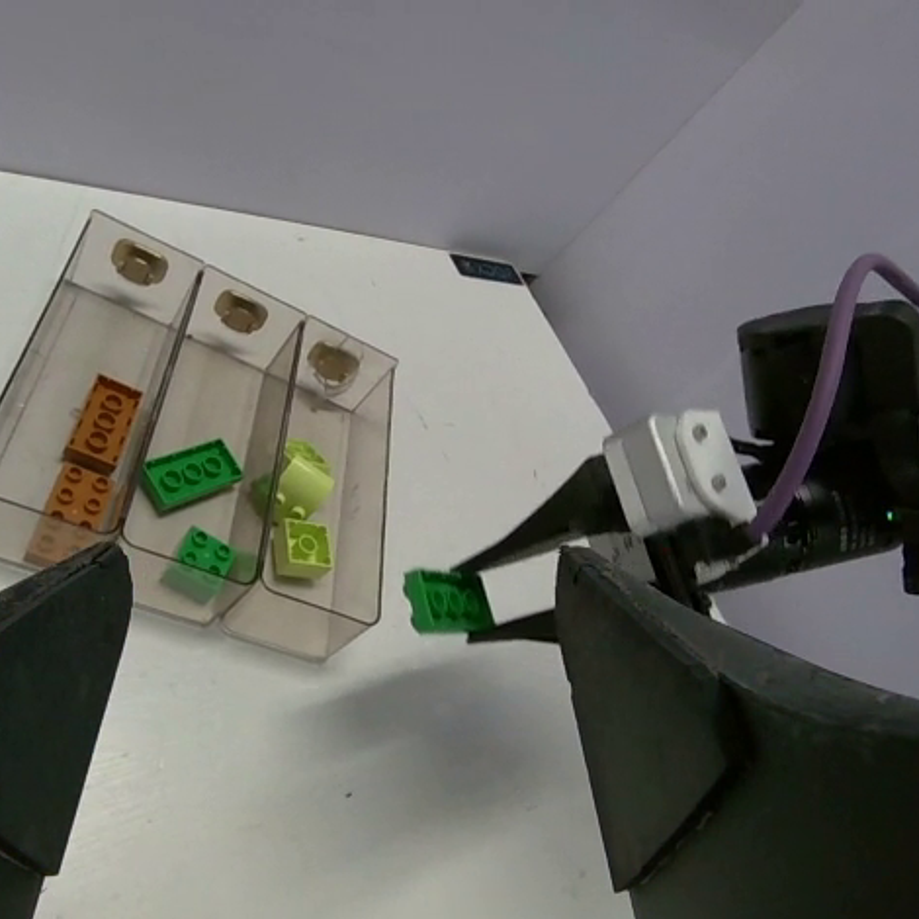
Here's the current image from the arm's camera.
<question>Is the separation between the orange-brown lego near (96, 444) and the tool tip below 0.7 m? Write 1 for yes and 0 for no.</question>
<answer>1</answer>
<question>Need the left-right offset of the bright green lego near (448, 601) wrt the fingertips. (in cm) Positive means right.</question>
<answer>4.6</answer>
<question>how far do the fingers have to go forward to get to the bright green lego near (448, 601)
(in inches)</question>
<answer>4.6</answer>
